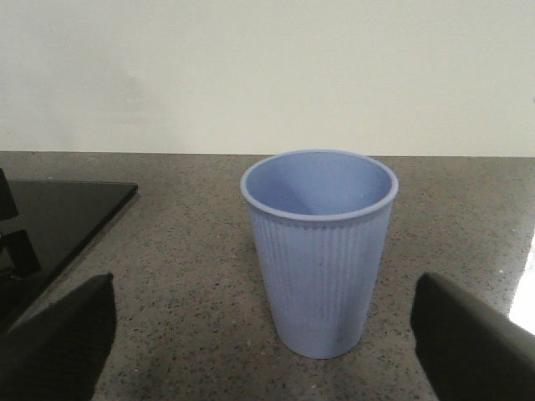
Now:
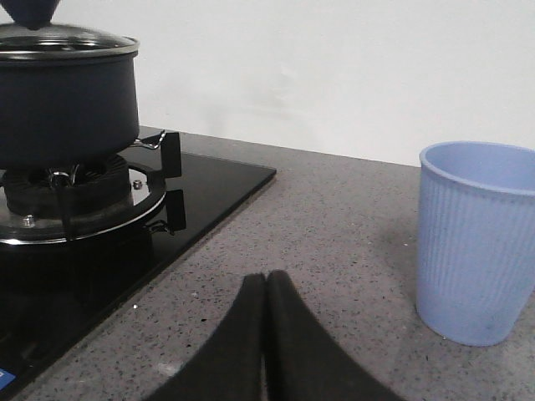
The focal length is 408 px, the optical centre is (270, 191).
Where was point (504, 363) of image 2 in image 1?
[357, 371]
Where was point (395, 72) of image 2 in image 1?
[246, 63]
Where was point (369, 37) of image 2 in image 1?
[212, 28]
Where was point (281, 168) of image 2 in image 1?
[144, 180]
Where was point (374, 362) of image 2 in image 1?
out of view
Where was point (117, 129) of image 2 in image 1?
out of view
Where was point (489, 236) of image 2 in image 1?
[313, 261]
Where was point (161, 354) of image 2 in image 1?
out of view
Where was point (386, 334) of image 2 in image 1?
[244, 367]
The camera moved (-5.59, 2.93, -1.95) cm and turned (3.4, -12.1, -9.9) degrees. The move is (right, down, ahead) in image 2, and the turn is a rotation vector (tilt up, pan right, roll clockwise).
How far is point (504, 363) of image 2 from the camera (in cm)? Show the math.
In image 1: (357, 371)
Lens distortion: small
With the camera's turn undone = (357, 371) rotated by (-3.4, 12.1, 9.9) degrees = (418, 435)
Disparity in x = 418 - 504 = -86 px
Pixels from centre = 418 - 270 = 148 px
Depth = (focal length * move right - pixels from centre * move ahead) / disparity = (408 * (-5.59) - 148 * (-1.95)) / (-86) = (-2280.72 - (-288.6)) / (-86) = -1992.12 / (-86) = 23.2 cm
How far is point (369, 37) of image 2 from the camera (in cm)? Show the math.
In image 1: (212, 28)
Lens distortion: small
With the camera's turn undone = (212, 28) rotated by (-3.4, 12.1, 9.9) degrees = (325, 56)
Disparity in x = 325 - 369 = -44 px
Pixels from centre = 325 - 270 = 55 px
Depth = (focal length * move right - pixels from centre * move ahead) / disparity = (408 * (-5.59) - 55 * (-1.95)) / (-44) = (-2280.72 - (-107.25)) / (-44) = -2173.47 / (-44) = 49.4 cm
